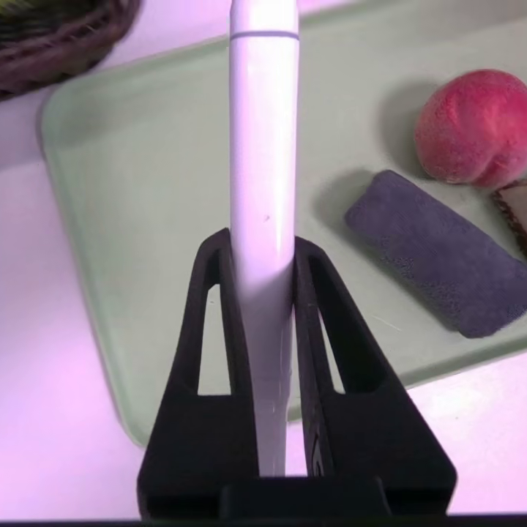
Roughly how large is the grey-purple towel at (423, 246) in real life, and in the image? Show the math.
Real span ≈ 12.4 cm
Edge pixels: (360, 198), (518, 317)
Apparent span = √((518 - 360)² + (317 - 198)²) = 198 px
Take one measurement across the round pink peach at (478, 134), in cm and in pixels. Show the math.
Real span ≈ 6.8 cm
Edge pixels: (473, 185), (486, 70)
Apparent span = √((486 - 473)² + (185 - 70)²) = 116 px
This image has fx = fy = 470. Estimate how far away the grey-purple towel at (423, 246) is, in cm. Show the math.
Distance from the camera = focal length · real span / apparent span = 470 · 12.4 / 198 = 29.4 cm
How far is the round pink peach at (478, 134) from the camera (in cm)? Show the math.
Distance from the camera = focal length · real span / apparent span = 470 · 6.8 / 116 = 27.6 cm
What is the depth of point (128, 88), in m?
0.34
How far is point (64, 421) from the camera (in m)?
0.33
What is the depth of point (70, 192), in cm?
33.2
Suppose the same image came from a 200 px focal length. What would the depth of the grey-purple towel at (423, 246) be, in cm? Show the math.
Distance from the camera = focal length · real span / apparent span = 200 · 12.4 / 198 = 12.5 cm
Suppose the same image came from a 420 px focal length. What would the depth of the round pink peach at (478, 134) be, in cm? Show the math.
Distance from the camera = focal length · real span / apparent span = 420 · 6.8 / 116 = 24.6 cm
